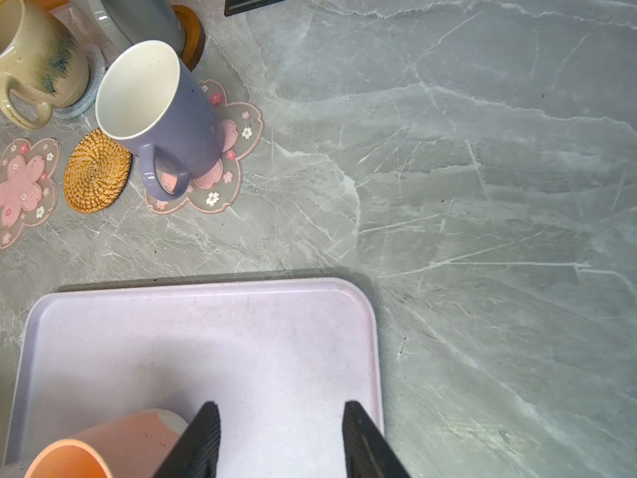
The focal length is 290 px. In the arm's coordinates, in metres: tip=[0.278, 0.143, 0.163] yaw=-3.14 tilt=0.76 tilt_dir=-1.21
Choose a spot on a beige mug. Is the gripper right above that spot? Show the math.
Beige mug: pixel (24, 47)
Where the gripper would land: (340, 365)
Gap right in the image: about -0.316 m
Gap up in the image: about 0.298 m
Image right, in the arm's axes = (cos(yaw), sin(yaw)) = (cos(-3.14), sin(-3.14)) = (-1.000, -0.002)
Image up, in the arm's axes = (-sin(yaw), cos(yaw)) = (0.002, -1.000)
Move = gap right * image right + gap up * image up = -0.316 * (-1.000, -0.002) + 0.298 * (0.002, -1.000) = (0.317, -0.297) m
Target = tip + move = (0.278, 0.143) + (0.317, -0.297) = (0.595, -0.154) m
Distance to move = sqrt(0.317^2 + (-0.297)^2) = 0.434 m
Lined up (within 0.02 m)? 0.434 >= 0.02, so no
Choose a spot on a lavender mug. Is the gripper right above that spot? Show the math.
Lavender mug: pixel (148, 78)
Where the gripper would land: (340, 365)
Gap right in the image: about -0.162 m
Gap up in the image: about 0.238 m
Image right, in the arm's axes = (cos(yaw), sin(yaw)) = (cos(-3.14), sin(-3.14)) = (-1.000, -0.002)
Image up, in the arm's axes = (-sin(yaw), cos(yaw)) = (0.002, -1.000)
Move = gap right * image right + gap up * image up = -0.162 * (-1.000, -0.002) + 0.238 * (0.002, -1.000) = (0.162, -0.238) m
Target = tip + move = (0.278, 0.143) + (0.162, -0.238) = (0.440, -0.095) m
Distance to move = sqrt(0.162^2 + (-0.238)^2) = 0.288 m
Lined up (within 0.02 m)? 0.288 >= 0.02, so no
